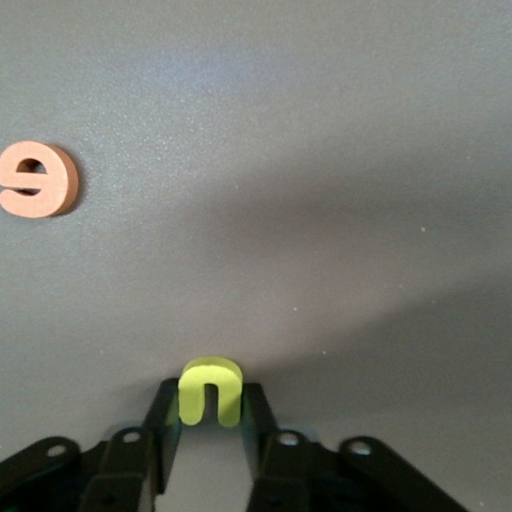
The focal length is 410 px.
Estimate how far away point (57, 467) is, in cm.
10.6
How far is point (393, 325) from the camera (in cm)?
14.8
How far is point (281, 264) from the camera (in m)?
0.147
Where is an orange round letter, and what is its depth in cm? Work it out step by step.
Pixel: (35, 179)
Endpoints: (37, 142), (37, 218)
Apparent span = 218 - 142 = 76 px
Physical span ~ 2.5 cm
Distance from the camera = focal length * physical span / apparent span = 410 * 2.5 / 76 = 13.5 cm
